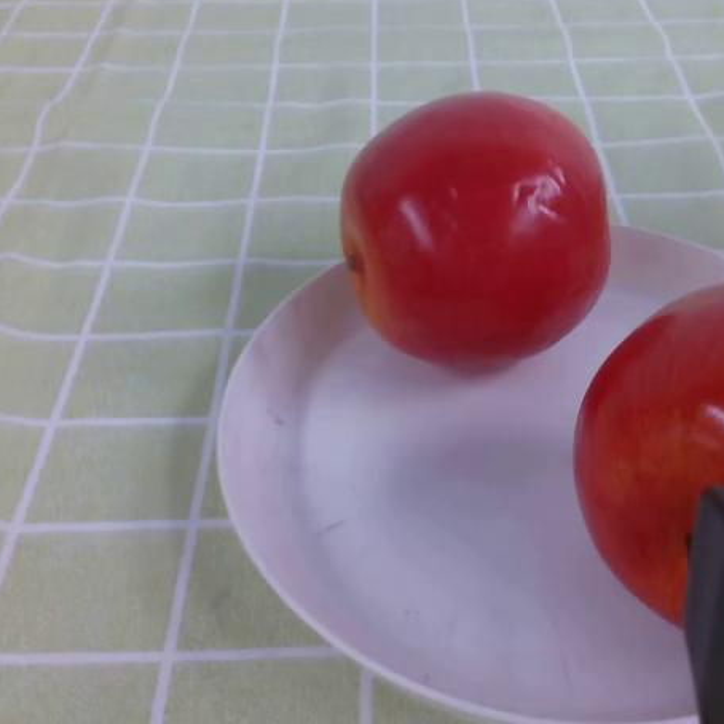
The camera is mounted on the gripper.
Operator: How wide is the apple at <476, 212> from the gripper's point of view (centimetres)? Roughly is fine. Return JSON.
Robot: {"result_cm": 7}
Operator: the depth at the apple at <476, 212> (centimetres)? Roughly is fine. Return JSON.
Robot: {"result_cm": 24}
